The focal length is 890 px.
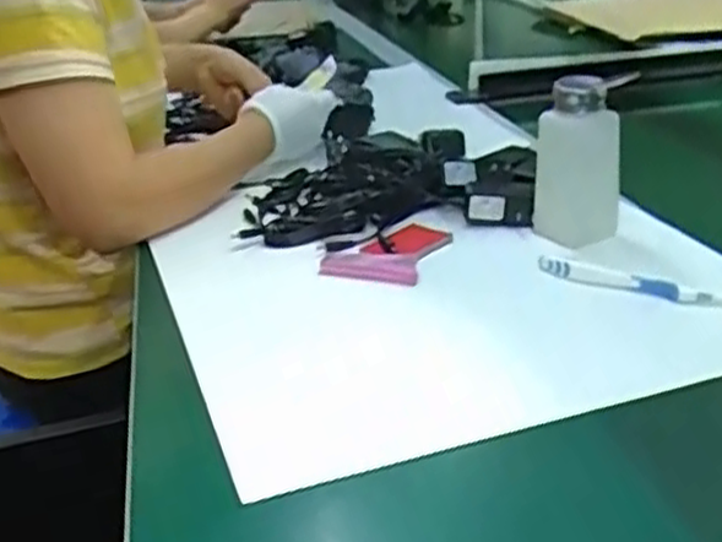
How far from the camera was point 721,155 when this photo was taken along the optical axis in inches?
65.44

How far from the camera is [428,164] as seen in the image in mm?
870

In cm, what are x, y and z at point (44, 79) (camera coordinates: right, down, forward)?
(-26.0, -15.8, 73.8)

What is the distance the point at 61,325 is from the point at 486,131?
66.2cm

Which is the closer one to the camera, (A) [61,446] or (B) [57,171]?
(A) [61,446]

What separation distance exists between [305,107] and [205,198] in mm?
164

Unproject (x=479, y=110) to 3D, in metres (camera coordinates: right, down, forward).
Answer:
(0.167, -0.224, 1.248)

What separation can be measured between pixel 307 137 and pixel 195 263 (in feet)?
0.763

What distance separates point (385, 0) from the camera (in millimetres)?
2295

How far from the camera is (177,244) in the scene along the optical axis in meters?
0.788

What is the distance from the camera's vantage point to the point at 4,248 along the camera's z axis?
0.835 meters

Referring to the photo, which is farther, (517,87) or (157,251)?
(517,87)

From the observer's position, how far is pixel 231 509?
46.7 centimetres

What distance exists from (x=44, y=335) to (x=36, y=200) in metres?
0.134

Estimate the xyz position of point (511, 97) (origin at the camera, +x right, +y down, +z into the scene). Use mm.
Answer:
(214, -246, 1262)

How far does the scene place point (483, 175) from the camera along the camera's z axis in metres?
0.809

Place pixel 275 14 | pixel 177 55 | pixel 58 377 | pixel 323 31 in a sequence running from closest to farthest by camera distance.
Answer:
pixel 58 377
pixel 177 55
pixel 323 31
pixel 275 14

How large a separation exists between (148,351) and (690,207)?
1.425 m

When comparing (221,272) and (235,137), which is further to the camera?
(235,137)

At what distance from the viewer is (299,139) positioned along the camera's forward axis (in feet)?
3.125

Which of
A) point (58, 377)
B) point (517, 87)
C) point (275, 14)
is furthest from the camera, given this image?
point (275, 14)

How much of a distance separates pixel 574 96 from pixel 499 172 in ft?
0.418

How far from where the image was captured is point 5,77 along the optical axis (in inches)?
27.35
